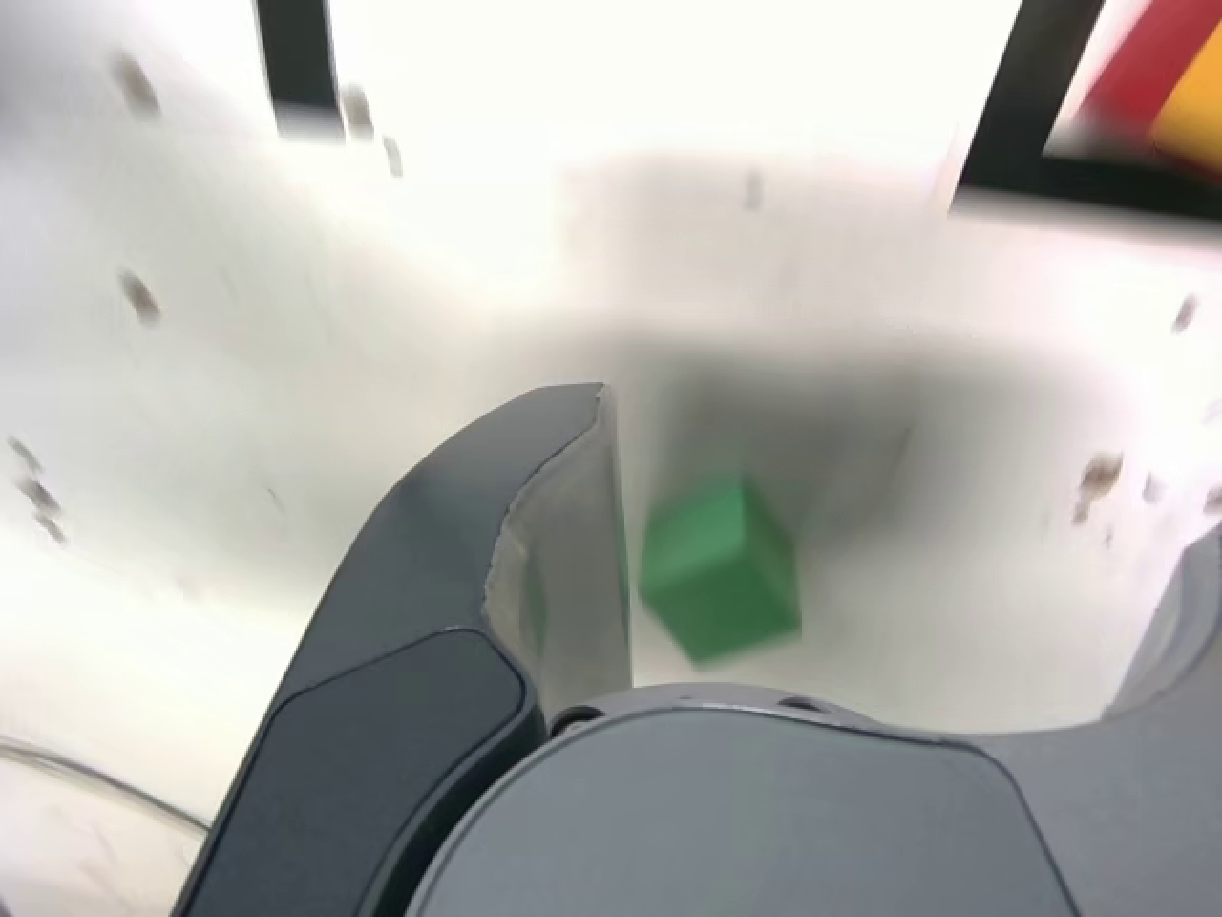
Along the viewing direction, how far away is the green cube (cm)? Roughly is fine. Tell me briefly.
Somewhere near 23 cm.
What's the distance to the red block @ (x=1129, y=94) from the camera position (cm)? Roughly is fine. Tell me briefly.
Roughly 18 cm.
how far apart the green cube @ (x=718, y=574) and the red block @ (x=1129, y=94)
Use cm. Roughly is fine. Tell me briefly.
About 16 cm.
